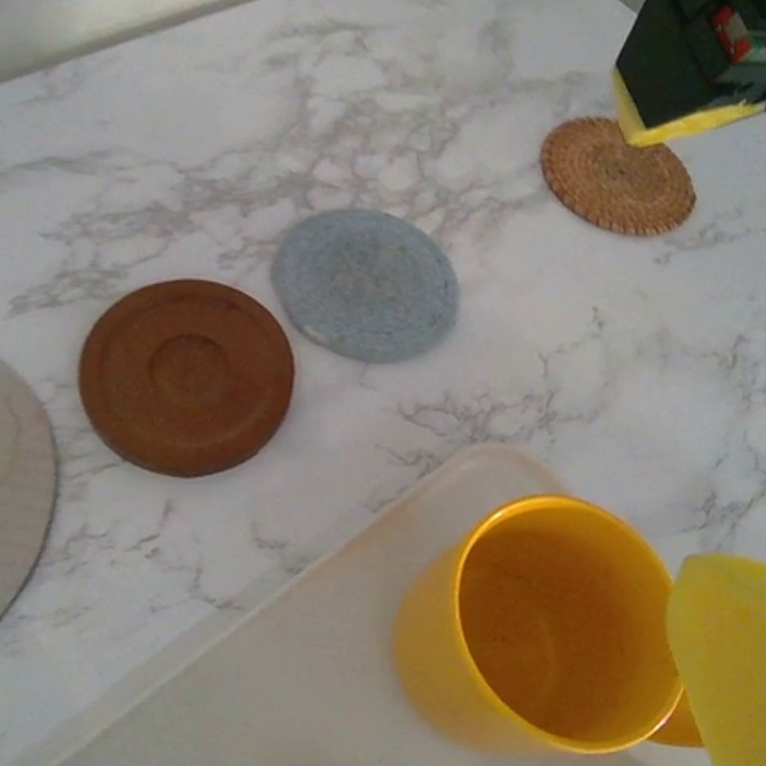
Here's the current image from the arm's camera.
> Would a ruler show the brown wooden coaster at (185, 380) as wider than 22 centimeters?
No
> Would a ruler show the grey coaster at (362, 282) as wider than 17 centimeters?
No
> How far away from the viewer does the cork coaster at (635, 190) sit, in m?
0.467 meters from the camera.
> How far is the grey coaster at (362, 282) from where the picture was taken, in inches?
15.7 inches from the camera.
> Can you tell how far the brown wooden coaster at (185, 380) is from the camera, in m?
Its depth is about 0.354 meters.
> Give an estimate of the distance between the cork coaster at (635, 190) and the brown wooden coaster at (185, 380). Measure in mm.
Approximately 331 millimeters.
